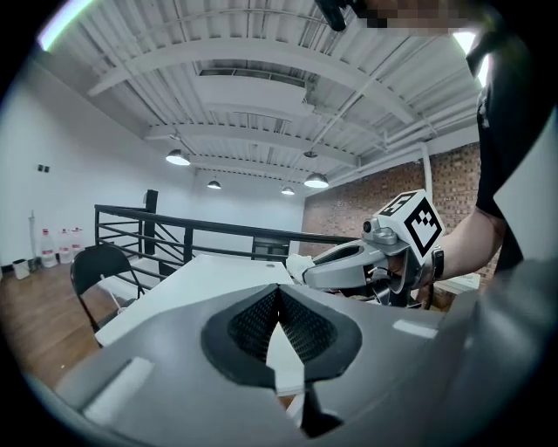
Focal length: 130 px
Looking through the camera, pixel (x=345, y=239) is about 1.22 m away.
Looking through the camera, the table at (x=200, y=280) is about 0.52 m away.
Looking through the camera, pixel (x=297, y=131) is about 2.51 m away.
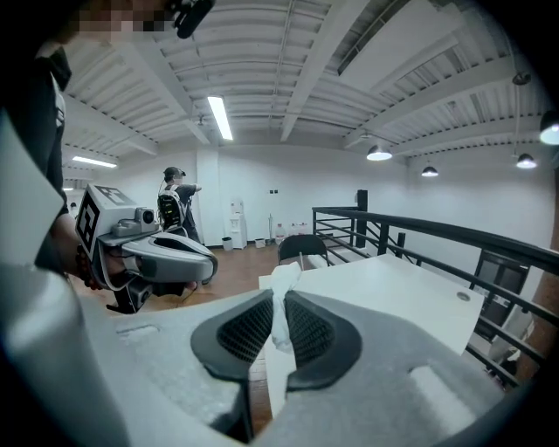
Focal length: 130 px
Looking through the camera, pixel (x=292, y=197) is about 3.33 m away.
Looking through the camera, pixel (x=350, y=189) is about 3.53 m away.
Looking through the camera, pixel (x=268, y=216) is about 3.32 m away.
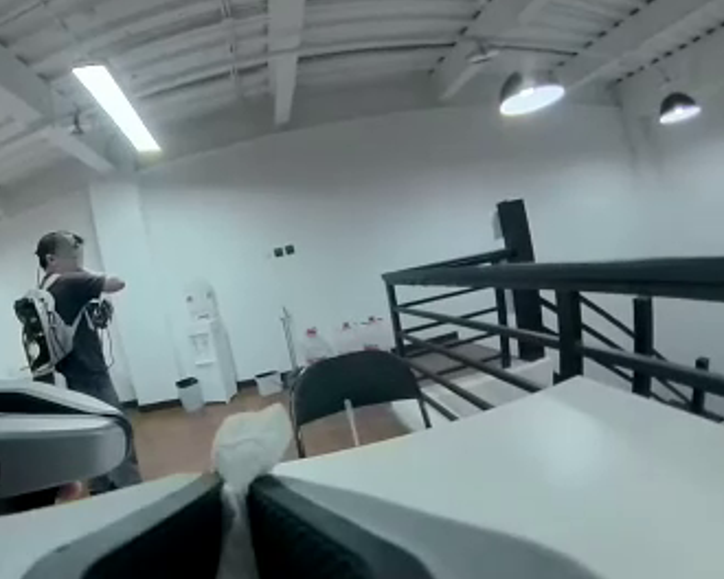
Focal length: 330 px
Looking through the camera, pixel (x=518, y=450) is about 0.52 m away.
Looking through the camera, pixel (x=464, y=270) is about 1.46 m away.
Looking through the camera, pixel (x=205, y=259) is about 3.00 m away.
